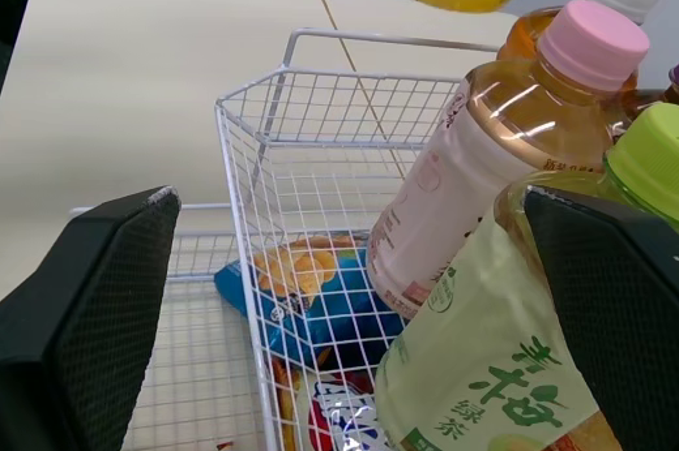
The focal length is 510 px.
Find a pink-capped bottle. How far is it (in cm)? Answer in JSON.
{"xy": [517, 119], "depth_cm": 17.4}
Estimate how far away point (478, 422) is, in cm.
15.4
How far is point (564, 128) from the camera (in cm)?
17.2
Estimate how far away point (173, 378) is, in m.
0.329
